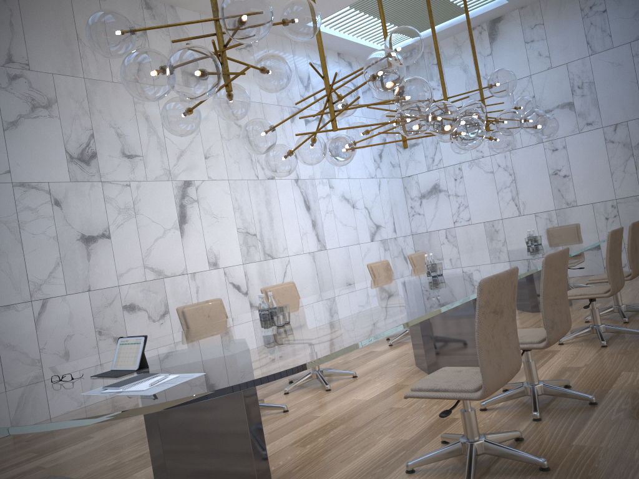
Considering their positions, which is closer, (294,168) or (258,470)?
(258,470)

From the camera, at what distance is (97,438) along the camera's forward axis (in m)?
4.73

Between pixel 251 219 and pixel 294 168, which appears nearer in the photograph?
pixel 294 168

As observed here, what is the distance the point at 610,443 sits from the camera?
290 cm

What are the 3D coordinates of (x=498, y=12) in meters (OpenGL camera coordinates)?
(3.29, 4.17, -10.13)

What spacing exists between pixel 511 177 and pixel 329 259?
12.7 feet

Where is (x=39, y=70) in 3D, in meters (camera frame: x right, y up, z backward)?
(-3.12, 1.88, -6.15)

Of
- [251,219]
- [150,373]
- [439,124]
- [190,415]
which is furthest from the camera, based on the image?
[251,219]

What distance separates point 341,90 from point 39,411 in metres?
3.54

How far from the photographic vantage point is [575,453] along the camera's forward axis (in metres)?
2.85

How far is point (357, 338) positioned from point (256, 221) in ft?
19.9

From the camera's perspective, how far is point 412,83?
3894 millimetres

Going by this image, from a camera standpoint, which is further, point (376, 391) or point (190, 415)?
point (376, 391)

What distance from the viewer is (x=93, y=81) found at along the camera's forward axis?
6651 millimetres

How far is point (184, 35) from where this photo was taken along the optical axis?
25.7 feet

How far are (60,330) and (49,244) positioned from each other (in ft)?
3.05

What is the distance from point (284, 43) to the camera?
31.4 ft

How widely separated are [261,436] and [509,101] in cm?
924

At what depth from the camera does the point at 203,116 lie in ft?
25.9

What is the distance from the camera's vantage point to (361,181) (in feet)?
35.3

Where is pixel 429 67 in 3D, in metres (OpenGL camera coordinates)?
(2.26, 3.52, -11.33)

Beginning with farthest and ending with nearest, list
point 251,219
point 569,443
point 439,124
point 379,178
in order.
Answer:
point 379,178 > point 251,219 > point 439,124 > point 569,443

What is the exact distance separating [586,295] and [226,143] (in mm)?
5292
